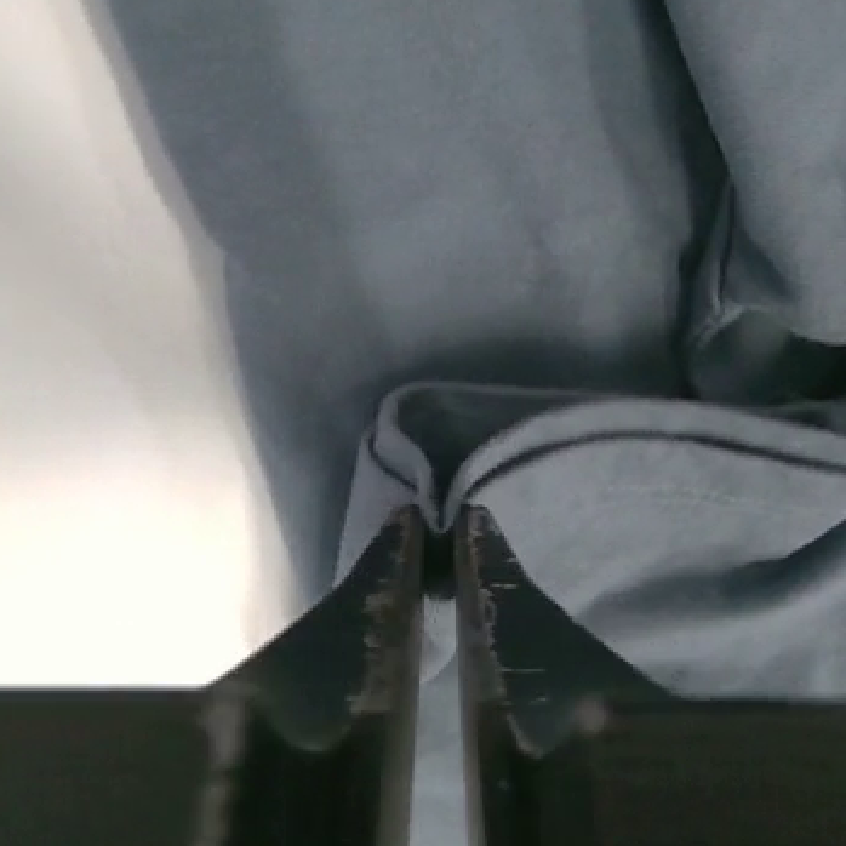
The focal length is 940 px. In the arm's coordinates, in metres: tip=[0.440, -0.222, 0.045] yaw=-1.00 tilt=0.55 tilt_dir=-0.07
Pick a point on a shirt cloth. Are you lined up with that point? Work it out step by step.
Shirt cloth: pixel (631, 190)
Where the gripper would land: (387, 461)
Error right in the picture ≈ 0.043 m
Error up in the picture ≈ 0.046 m
Picture right, in the arm's axes = (cos(yaw), sin(yaw)) = (cos(-1.00), sin(-1.00)) = (0.540, -0.841)
Picture up, in the arm's axes = (-sin(yaw), cos(yaw)) = (0.841, 0.540)
Move = error right × picture right + error up × picture up = 0.043 × (0.540, -0.841) + 0.046 × (0.841, 0.540) = (0.062, -0.011) m
Goal = tip + move = (0.440, -0.222) + (0.062, -0.011) = (0.502, -0.233) m
Distance to move = √(0.062² + (-0.011)²) = 0.063 m
Lined up (within 0.02 m)? 0.063 ≥ 0.02, so no
